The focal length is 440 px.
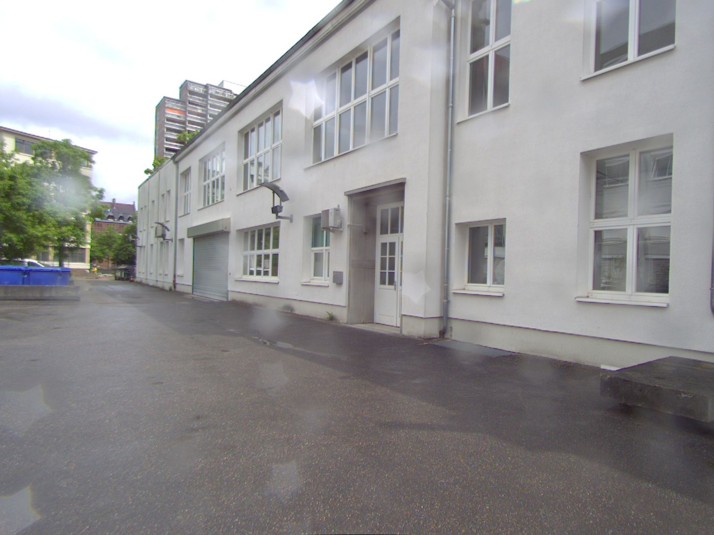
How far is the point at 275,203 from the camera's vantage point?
1464cm

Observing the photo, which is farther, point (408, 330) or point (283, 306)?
point (283, 306)

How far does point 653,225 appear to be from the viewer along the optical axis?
6.81 meters

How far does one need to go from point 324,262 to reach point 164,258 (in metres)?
22.0

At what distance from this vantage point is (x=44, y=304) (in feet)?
50.9

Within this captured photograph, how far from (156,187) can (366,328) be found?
94.3 ft

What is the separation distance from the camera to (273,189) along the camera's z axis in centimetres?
1503

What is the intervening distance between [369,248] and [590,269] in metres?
6.15

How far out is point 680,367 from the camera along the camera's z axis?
5642 millimetres

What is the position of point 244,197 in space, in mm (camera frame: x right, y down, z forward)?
(-4822, -2853, 18780)

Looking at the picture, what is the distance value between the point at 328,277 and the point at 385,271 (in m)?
1.86

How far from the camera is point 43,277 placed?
1985 centimetres

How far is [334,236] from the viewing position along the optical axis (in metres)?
12.7

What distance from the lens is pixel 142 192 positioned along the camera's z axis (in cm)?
3985

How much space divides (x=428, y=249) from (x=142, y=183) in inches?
1467

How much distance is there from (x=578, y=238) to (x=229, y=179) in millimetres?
16494

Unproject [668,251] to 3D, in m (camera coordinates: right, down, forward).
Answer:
(4.46, -0.22, 6.27)

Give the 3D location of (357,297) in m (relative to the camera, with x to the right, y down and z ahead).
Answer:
(0.01, 0.80, 12.30)

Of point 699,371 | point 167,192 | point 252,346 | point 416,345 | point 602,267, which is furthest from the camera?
point 167,192

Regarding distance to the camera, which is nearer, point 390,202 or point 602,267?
point 602,267

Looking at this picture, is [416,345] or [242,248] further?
[242,248]

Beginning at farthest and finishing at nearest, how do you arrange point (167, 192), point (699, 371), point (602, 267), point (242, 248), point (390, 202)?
point (167, 192) > point (242, 248) > point (390, 202) > point (602, 267) > point (699, 371)

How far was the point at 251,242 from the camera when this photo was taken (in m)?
21.1
